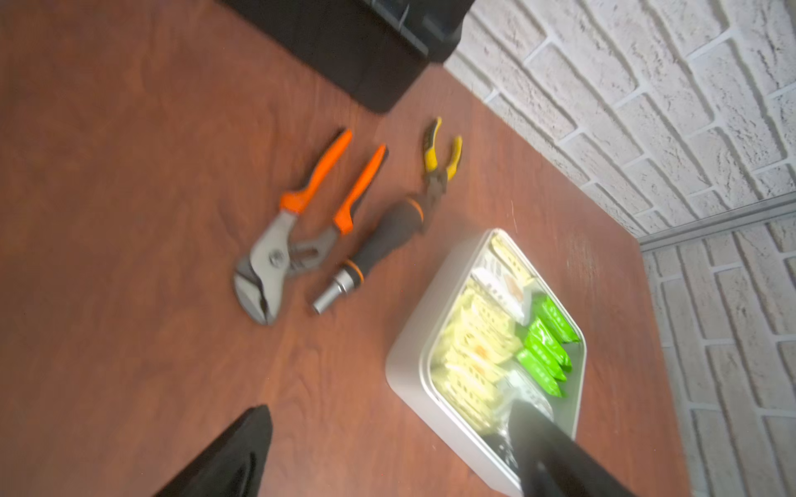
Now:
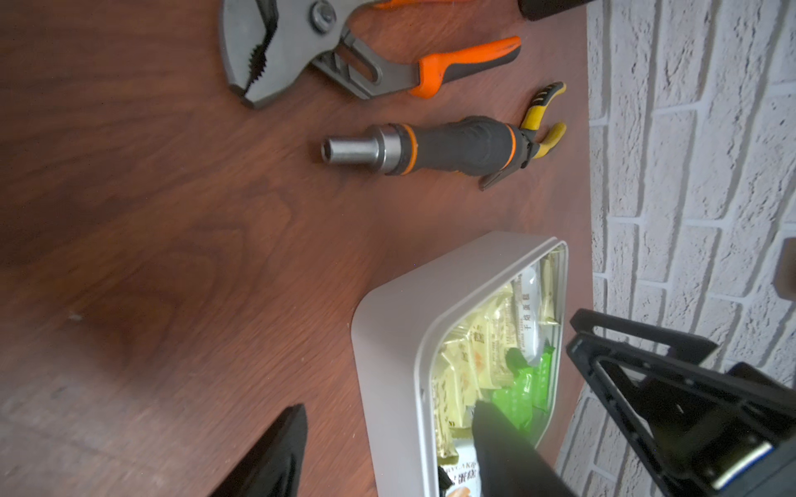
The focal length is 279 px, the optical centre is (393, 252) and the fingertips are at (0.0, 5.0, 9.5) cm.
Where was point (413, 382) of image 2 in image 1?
[428, 396]
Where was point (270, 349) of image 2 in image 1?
[349, 428]
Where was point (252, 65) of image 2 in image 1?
[262, 308]
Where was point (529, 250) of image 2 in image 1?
[470, 257]
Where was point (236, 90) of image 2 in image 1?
[262, 323]
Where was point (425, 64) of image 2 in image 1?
[337, 220]
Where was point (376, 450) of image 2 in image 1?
[453, 447]
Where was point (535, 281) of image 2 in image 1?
[492, 267]
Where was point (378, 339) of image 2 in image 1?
[404, 381]
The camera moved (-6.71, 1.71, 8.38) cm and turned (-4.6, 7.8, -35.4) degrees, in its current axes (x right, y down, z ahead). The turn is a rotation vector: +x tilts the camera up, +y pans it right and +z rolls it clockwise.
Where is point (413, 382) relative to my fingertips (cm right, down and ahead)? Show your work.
In image 1: (428, 396)
Lens distortion: small, but non-square pixels can throw off triangulation
Estimated depth ≈ 12.3 cm
Right of the camera ≈ 0.9 cm
Down from the camera ≈ 5.4 cm
Offset = (right, down, depth) − fingertips = (0.9, 5.4, 12.3) − (0.0, 5.0, 9.5) = (0.9, 0.4, 2.8) cm
Would closing now pinch that exact spot? no
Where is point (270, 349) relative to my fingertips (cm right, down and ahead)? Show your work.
In image 1: (349, 428)
Lens distortion: small, but non-square pixels can throw off triangulation
Estimated depth ≈ 13.3 cm
Right of the camera ≈ -5.8 cm
Down from the camera ≈ 4.3 cm
Offset = (right, down, depth) − fingertips = (-5.8, 4.3, 13.3) − (0.0, 5.0, 9.5) = (-5.8, -0.7, 3.8) cm
Would closing now pinch that exact spot? no
